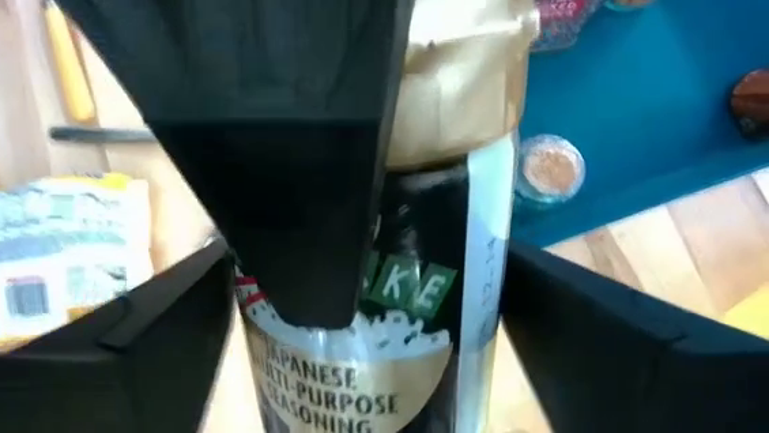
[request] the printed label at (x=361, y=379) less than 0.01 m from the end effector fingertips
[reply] No
